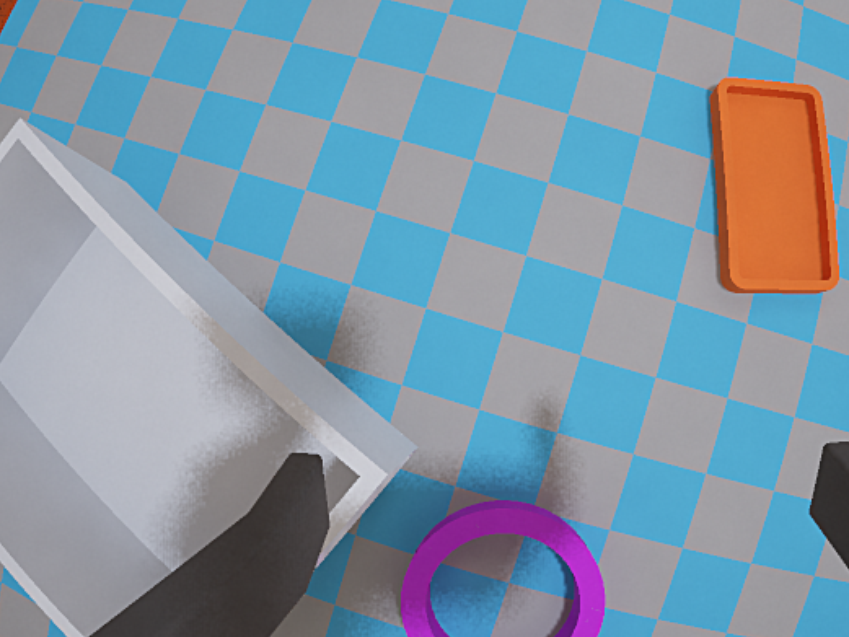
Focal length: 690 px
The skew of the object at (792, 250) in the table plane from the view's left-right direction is 88°.
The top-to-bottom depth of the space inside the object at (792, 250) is 1.0 cm.
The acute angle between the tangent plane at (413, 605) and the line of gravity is 90°.
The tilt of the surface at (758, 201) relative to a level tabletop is 0°.
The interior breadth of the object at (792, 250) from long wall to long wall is 5.6 cm.
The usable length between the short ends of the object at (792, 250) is 11.0 cm.
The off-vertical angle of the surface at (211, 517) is 90°.
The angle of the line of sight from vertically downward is 8°.
